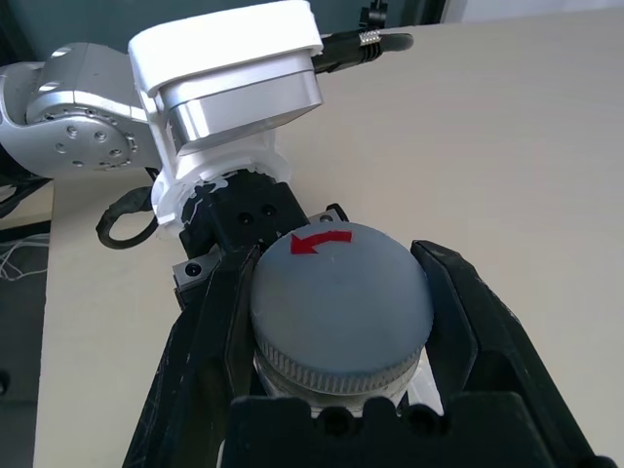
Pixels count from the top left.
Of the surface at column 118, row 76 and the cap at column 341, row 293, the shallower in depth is the cap at column 341, row 293.
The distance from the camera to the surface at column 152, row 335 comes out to three hundred nine millimetres.
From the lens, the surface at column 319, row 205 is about four hundred five millimetres away.
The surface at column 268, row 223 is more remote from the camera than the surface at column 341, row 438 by ninety millimetres.
